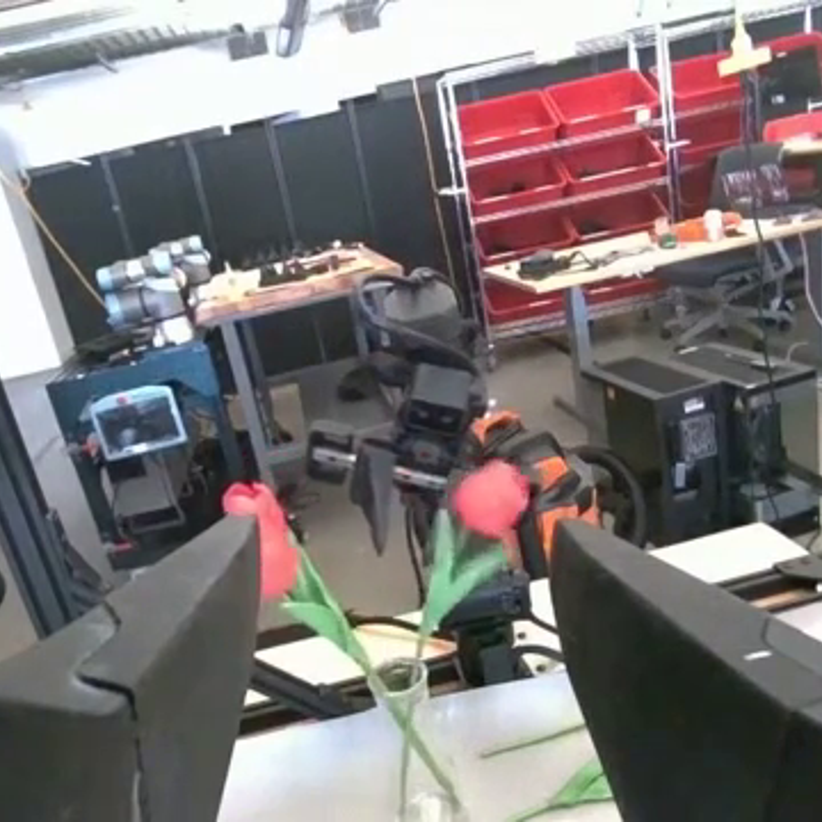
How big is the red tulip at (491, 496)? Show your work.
Physical size ≈ 5.6 cm
Edges: (470, 530), (510, 467)
Apparent size = √((510 − 470)² + (530 − 467)²) = 75 px
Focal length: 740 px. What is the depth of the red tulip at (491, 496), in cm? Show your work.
Distance = focal length × physical size ÷ apparent size = 740 × 5.6 ÷ 75 = 55.3 cm
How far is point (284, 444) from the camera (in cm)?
305.8
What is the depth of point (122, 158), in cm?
419.1
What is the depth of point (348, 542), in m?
2.713
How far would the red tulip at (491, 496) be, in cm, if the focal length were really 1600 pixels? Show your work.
Distance = focal length × physical size ÷ apparent size = 1600 × 5.6 ÷ 75 = 119.5 cm
